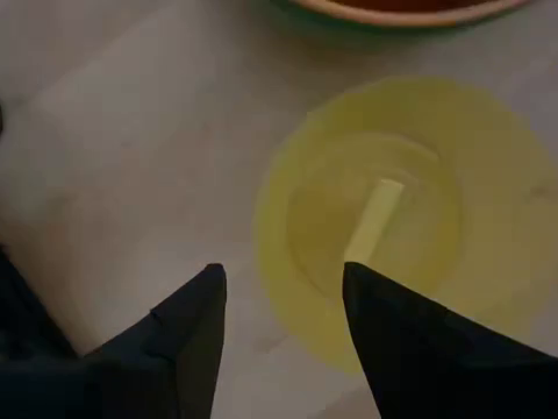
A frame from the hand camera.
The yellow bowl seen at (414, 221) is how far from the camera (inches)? 7.6 inches
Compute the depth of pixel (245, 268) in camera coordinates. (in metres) 0.193 metres
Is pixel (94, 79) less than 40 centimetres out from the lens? Yes
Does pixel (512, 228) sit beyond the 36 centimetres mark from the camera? No
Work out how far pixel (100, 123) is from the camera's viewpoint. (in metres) 0.183 metres
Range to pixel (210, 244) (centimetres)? 19.1 centimetres
